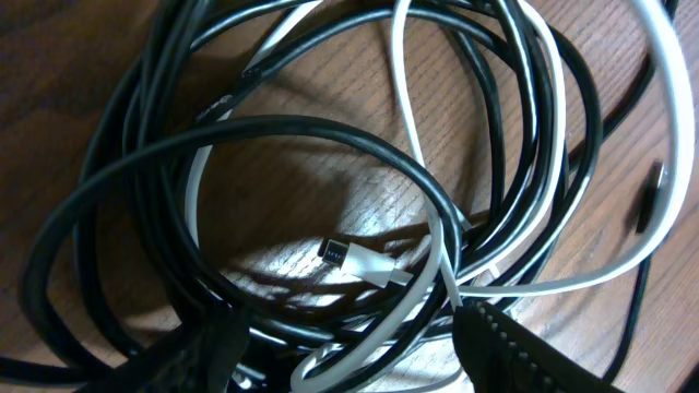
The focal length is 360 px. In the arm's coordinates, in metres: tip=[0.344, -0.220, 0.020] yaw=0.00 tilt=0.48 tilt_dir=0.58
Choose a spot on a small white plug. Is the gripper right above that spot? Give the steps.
Small white plug: at (348, 257)
Where the gripper would land: (315, 279)
Error right in the picture ≈ 0.011 m
Error up in the picture ≈ 0.008 m
Picture right, in the arm's axes = (cos(yaw), sin(yaw)) = (cos(0.00), sin(0.00)) = (1.000, 0.000)
Picture up, in the arm's axes = (-sin(yaw), cos(yaw)) = (0.000, 1.000)
Move = error right × picture right + error up × picture up = 0.011 × (1.000, 0.000) + 0.008 × (0.000, 1.000) = (0.011, 0.008) m
New position = tip + move = (0.344, -0.220) + (0.011, 0.008) = (0.355, -0.212) m
Distance to move = √(0.011² + 0.008²) = 0.014 m
Lined up (within 0.02 m)? 0.014 < 0.02, so yes
